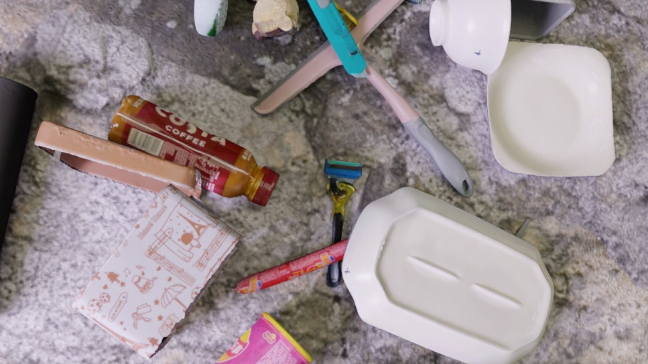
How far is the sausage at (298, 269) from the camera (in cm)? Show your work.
Opposite edges: (236, 290), (346, 248)
Real size across the view ≈ 12.7 cm
Size in the image = √((346 − 236)² + (290 − 248)²) = 118 px
Focal length ≈ 610 px
Distance from the camera = focal length × real size ÷ size in the image = 610 × 12.7 ÷ 118 = 65.7 cm
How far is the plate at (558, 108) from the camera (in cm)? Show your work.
Opposite edges: (551, 44), (551, 176)
Real size across the view ≈ 15.9 cm
Size in the image = 176 − 44 = 132 px
Distance from the camera = focal length × real size ÷ size in the image = 610 × 15.9 ÷ 132 = 73.5 cm
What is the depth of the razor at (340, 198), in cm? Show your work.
Opposite edges: (346, 161), (328, 286)
Real size across the view ≈ 14.1 cm
Size in the image = √((346 − 328)² + (286 − 161)²) = 126 px
Distance from the camera = focal length × real size ÷ size in the image = 610 × 14.1 ÷ 126 = 68.3 cm
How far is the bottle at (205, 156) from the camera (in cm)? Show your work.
Opposite edges: (114, 113), (272, 192)
Real size across the view ≈ 18.6 cm
Size in the image = √((272 − 114)² + (192 − 113)²) = 177 px
Distance from the camera = focal length × real size ÷ size in the image = 610 × 18.6 ÷ 177 = 64.1 cm
